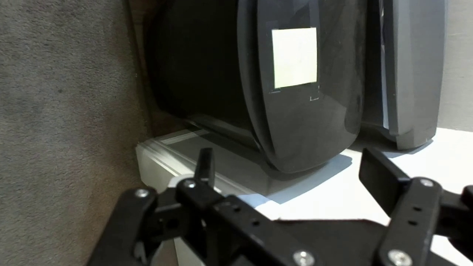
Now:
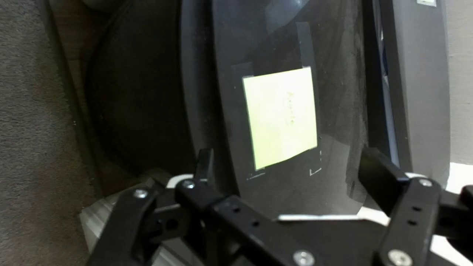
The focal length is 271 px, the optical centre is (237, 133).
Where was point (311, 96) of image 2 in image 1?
[315, 47]
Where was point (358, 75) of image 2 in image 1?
[355, 40]
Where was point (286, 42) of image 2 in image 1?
[301, 10]
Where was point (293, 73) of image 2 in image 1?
[304, 30]
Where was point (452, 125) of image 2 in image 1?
[447, 96]
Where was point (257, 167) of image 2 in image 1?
[275, 87]
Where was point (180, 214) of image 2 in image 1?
on the gripper
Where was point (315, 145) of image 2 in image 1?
[315, 80]
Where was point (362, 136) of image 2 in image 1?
[356, 87]
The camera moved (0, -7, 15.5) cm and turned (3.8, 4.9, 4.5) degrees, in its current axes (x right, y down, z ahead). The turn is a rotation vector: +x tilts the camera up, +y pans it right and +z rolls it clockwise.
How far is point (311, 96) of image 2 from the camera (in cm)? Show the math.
In image 1: (315, 47)
Lens distortion: small
Corrected for the turn = (315, 47) rotated by (-3.8, -4.9, -4.5) degrees = (283, 63)
Shift in y = 63 - 96 = -33 px
Pixels from centre = 63 - 133 = -70 px
Depth = (focal length * move down - pixels from centre * move ahead) / shift = (271 * (-7) - (-70) * 15.5) / (-33) = (-1897 - (-1085)) / (-33) = -812 / (-33) = 24.6 cm
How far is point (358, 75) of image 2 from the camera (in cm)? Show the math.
In image 1: (355, 40)
Lens distortion: small
Corrected for the turn = (355, 40) rotated by (-3.8, -4.9, -4.5) degrees = (320, 55)
Shift in x = 320 - 358 = -38 px
Pixels from centre = 320 - 237 = 83 px
Depth = (focal length * move right - pixels from centre * move ahead) / shift = (271 * 0 - 83 * 15.5) / (-38) = (0 - 1286.5) / (-38) = -1286.5 / (-38) = 33.9 cm
